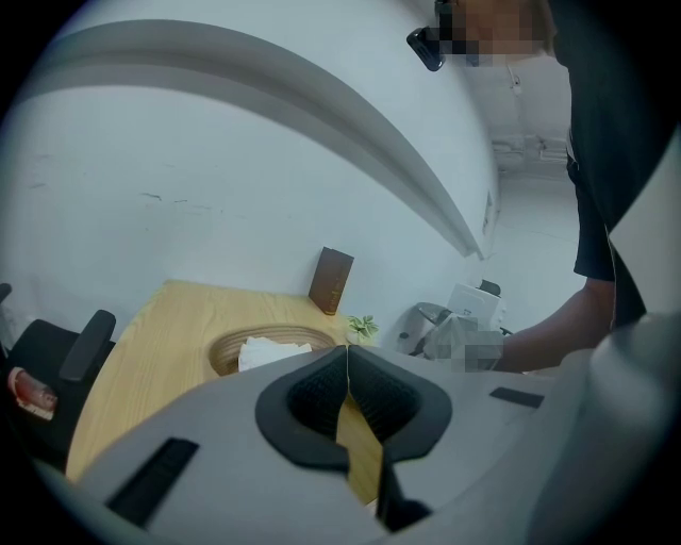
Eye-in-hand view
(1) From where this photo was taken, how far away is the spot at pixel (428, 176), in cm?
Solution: 72.5 centimeters
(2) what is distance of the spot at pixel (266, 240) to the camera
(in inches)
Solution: 20.3 inches
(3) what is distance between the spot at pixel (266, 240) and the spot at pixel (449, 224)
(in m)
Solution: 1.480 meters
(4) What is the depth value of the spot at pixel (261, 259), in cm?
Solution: 52.4 centimeters
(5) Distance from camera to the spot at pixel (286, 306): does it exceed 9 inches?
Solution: yes
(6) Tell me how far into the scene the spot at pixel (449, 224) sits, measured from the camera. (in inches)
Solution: 50.3 inches
